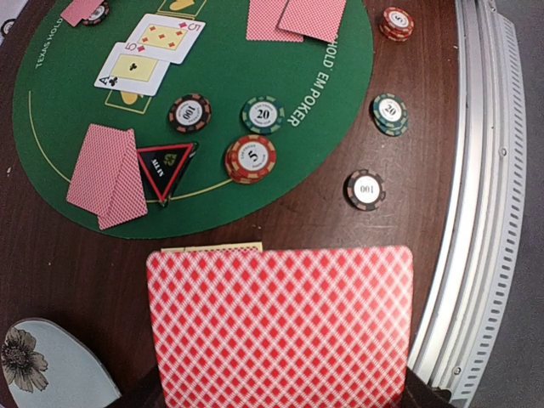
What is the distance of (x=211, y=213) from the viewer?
259 millimetres

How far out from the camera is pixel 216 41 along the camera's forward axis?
0.272m

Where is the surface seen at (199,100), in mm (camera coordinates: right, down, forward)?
(-78, -109, 256)

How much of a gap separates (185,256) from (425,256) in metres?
0.274

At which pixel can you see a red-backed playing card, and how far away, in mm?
(280, 327), 60 mm

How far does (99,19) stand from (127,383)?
441mm

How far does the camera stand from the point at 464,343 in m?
0.263

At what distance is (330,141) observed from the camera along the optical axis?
27.0 cm

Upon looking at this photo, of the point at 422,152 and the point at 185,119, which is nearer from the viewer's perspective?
the point at 185,119

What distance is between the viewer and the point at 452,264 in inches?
10.64

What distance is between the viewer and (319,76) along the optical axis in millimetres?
274

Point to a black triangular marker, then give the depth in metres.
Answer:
(164, 166), 0.249 metres

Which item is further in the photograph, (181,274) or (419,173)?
(419,173)

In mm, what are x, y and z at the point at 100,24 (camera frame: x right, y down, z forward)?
(-233, -246, 266)

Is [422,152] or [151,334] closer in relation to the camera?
[151,334]

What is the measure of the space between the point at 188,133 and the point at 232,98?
5.6 cm

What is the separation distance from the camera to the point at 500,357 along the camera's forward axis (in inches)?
10.38

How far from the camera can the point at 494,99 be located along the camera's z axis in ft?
0.943

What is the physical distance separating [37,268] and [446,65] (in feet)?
1.822
